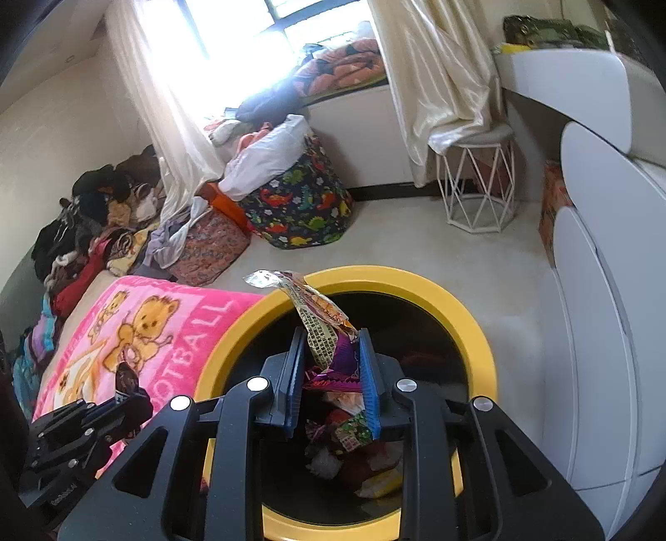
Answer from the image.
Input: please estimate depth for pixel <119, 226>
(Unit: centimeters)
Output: It's about 129.2 centimeters away.
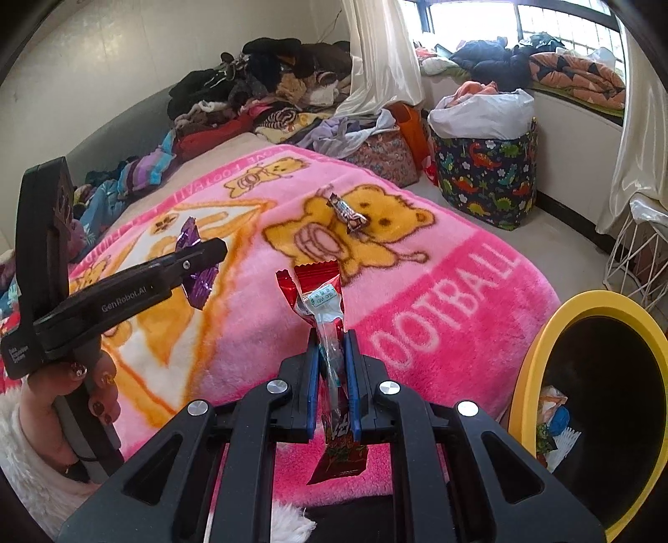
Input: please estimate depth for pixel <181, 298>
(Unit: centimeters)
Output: It's about 28.8 centimeters away.
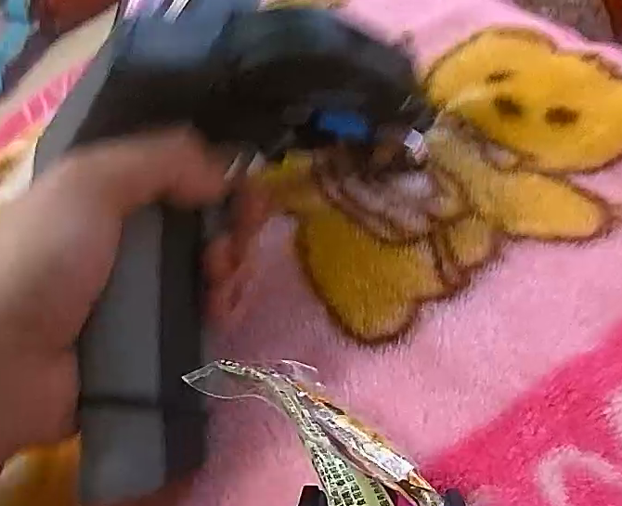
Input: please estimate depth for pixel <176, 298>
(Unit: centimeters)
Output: It's about 16.5 centimeters away.
